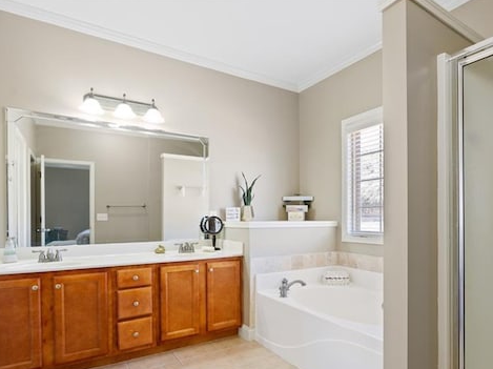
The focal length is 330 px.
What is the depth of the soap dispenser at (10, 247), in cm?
243.2
